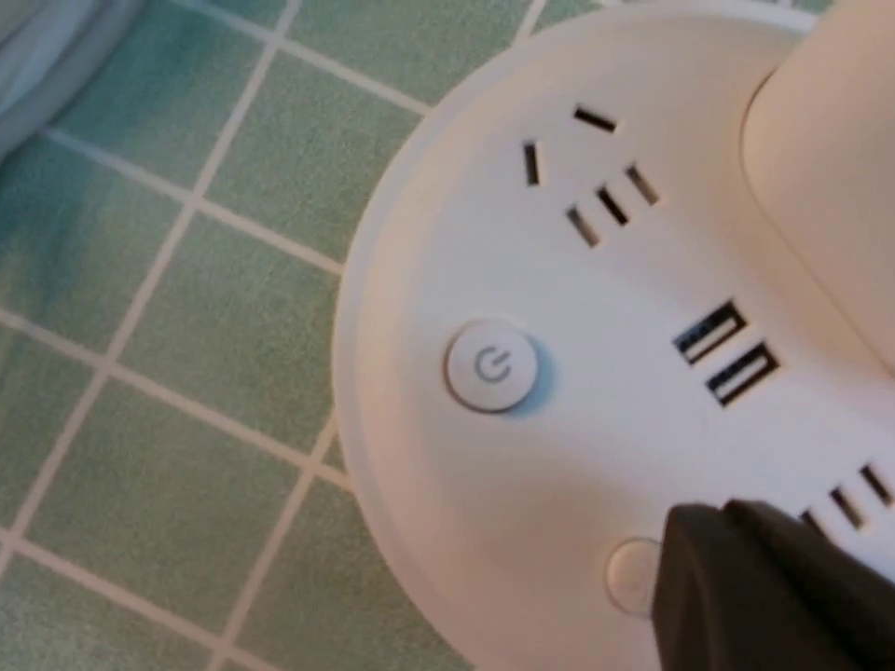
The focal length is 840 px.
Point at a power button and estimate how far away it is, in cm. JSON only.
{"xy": [491, 366], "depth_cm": 14.1}
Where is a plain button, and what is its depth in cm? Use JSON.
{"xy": [629, 573], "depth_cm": 13.7}
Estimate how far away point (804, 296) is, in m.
0.143
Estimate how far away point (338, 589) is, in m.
0.168
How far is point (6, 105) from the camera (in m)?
0.173
